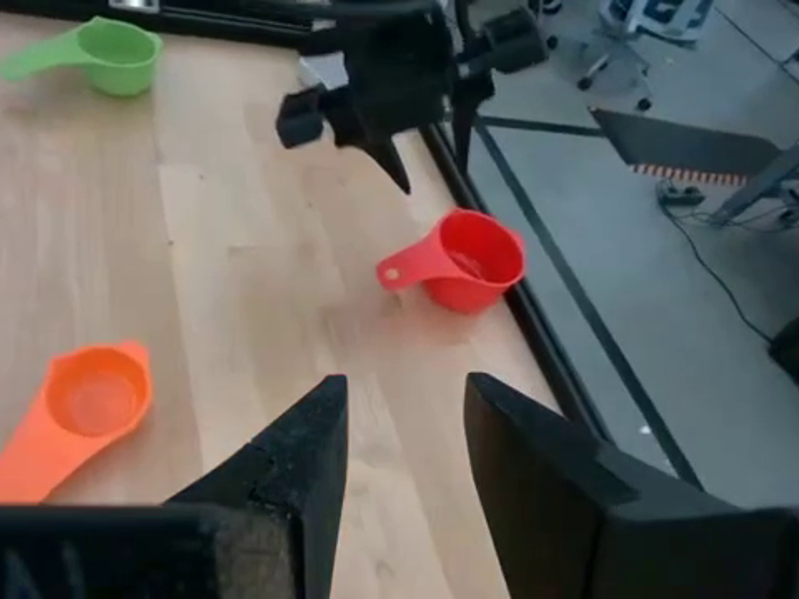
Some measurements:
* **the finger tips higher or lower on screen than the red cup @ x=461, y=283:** lower
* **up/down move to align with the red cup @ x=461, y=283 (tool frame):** 9 cm down
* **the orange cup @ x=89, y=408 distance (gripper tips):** 29 cm
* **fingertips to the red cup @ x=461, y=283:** 36 cm
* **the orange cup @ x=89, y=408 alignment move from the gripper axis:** 18 cm to the left, 12 cm down
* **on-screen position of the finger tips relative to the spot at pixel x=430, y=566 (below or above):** above
